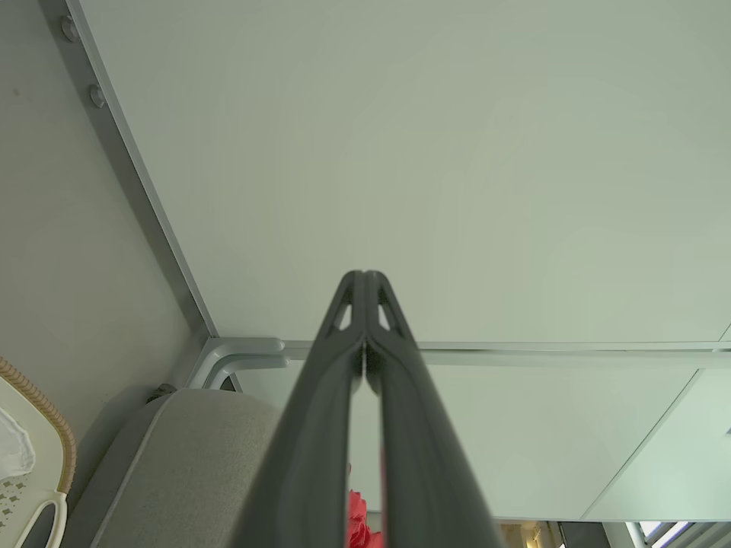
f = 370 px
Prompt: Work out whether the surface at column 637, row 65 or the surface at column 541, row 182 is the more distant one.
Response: surface at column 541, row 182

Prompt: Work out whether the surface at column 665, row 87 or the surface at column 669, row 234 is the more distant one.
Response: surface at column 669, row 234

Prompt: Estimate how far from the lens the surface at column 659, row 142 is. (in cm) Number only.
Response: 50.7

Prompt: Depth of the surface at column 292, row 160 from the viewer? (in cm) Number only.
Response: 55.6

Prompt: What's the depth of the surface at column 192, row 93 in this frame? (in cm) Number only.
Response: 50.3

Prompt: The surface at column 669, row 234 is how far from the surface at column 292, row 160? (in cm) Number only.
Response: 60.2

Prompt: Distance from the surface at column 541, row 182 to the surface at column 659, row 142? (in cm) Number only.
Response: 15.8

